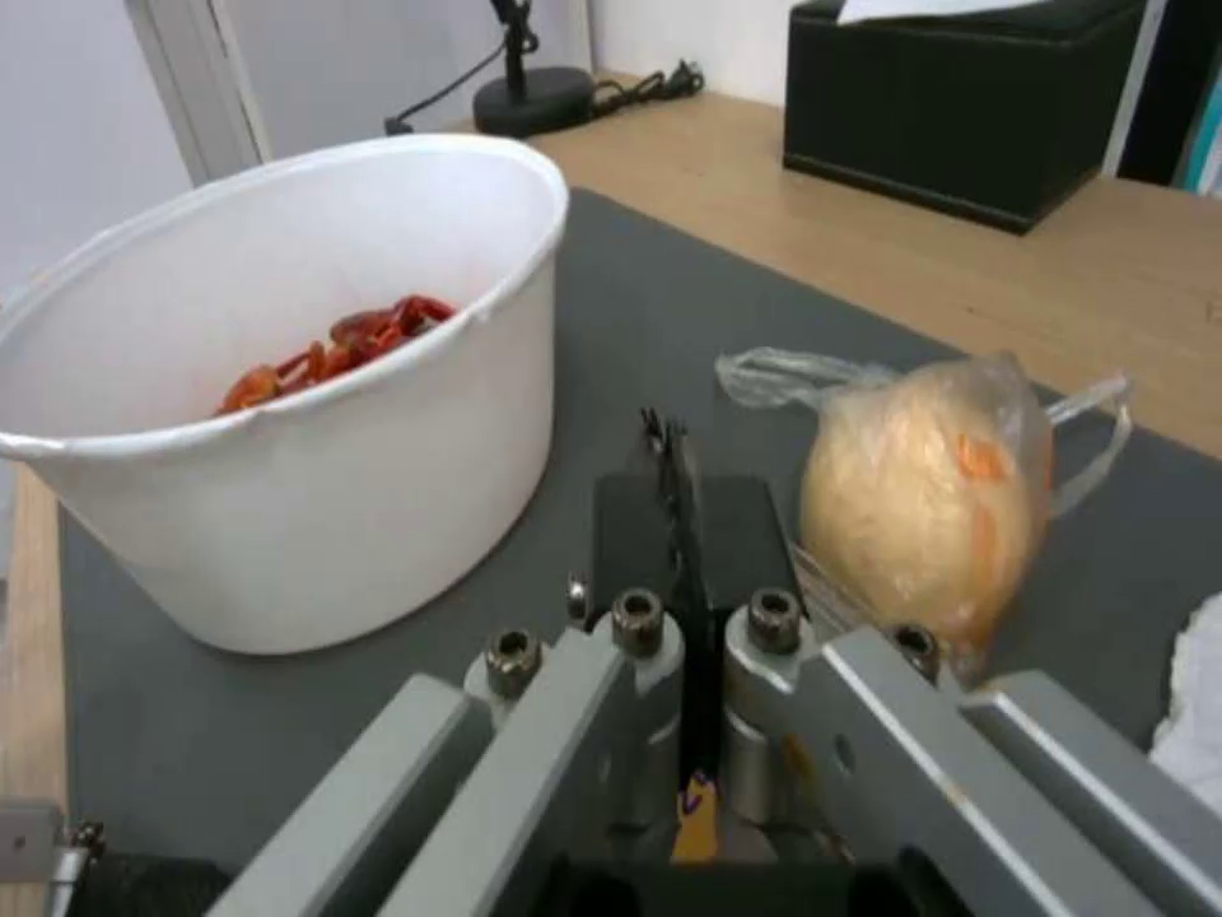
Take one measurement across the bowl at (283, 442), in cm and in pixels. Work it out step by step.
Real size ≈ 21.2 cm
Opposite edges: (283, 161), (283, 652)
Size in the image = 652 - 161 = 491 px
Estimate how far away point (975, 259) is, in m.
0.399
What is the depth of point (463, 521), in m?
0.247
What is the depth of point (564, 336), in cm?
38.3
